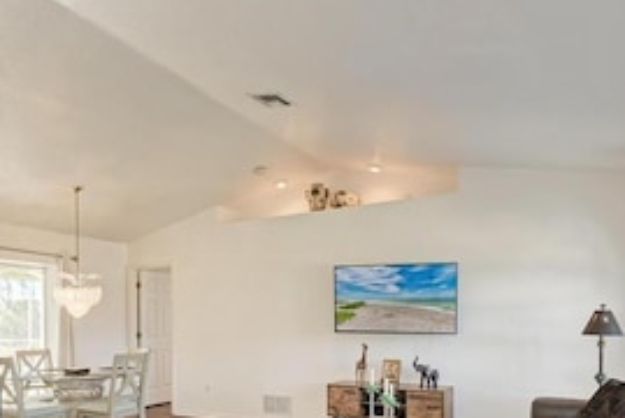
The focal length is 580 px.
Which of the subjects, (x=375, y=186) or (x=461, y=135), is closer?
(x=461, y=135)

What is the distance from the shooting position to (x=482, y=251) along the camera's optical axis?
19.1 feet

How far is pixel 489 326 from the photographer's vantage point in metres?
5.67

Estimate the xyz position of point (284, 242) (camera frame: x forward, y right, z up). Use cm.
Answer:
(686, -35, -46)

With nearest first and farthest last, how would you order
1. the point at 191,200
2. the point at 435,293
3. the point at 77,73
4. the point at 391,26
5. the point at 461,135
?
the point at 391,26, the point at 77,73, the point at 461,135, the point at 435,293, the point at 191,200

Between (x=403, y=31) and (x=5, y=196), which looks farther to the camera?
(x=5, y=196)

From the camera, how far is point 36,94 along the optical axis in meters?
4.34

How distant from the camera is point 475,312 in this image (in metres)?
5.74

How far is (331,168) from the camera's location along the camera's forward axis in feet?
22.2

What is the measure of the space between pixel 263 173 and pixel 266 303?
1.53 m

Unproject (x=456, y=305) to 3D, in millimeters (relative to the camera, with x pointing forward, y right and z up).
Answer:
(5796, 1426, -1016)

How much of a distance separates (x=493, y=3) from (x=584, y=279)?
355 cm

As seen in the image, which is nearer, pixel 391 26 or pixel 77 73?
pixel 391 26

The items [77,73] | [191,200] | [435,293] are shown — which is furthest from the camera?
[191,200]

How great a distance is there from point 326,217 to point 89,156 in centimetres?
262

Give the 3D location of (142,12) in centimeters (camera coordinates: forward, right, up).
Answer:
(325, -91, 98)

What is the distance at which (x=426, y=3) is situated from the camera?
2780 millimetres

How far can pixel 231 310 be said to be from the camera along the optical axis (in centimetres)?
707

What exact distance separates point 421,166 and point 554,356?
232 centimetres

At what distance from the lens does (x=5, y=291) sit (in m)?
6.77

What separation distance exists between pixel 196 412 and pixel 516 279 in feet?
13.8

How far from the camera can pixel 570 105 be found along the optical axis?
12.4ft

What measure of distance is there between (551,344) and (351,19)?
384 centimetres
